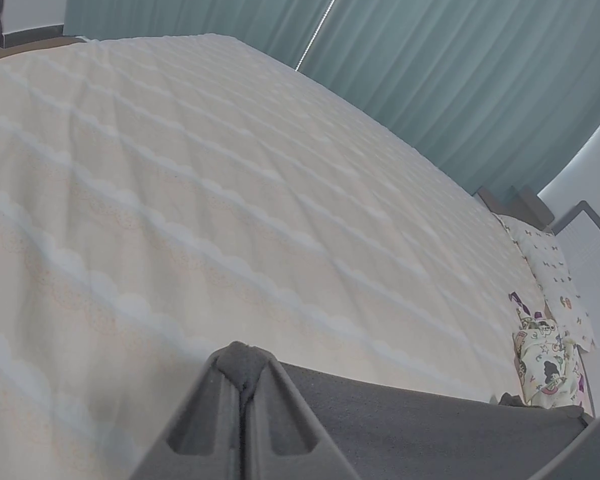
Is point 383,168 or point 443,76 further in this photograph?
point 443,76

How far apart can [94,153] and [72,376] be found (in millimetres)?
211

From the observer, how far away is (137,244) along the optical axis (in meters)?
0.180

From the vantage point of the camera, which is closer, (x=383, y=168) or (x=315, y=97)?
(x=383, y=168)

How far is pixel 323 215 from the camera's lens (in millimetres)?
352

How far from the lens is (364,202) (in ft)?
1.447

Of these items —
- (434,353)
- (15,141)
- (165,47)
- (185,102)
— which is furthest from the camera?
(165,47)

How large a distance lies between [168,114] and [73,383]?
1.116 feet

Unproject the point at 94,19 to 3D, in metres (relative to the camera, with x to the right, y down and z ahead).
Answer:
(-1.295, -1.490, 1.029)

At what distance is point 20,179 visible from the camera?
13.9 cm

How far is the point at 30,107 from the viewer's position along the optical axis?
0.179 meters

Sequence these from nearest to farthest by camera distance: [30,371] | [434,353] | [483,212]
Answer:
[30,371] < [434,353] < [483,212]

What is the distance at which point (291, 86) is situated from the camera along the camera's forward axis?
0.727 metres

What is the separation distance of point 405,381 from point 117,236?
30.8 centimetres

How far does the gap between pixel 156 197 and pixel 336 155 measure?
377 millimetres

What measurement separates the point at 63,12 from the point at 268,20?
1.683 meters

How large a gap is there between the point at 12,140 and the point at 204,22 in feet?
4.762

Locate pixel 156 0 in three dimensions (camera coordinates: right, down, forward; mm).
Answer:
(-753, -1389, 986)

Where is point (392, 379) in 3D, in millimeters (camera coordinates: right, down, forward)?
(97, 139, 250)

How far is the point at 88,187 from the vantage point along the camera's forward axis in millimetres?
179

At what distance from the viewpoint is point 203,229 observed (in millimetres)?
227

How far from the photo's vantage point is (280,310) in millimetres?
225

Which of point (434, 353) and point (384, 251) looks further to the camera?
point (384, 251)
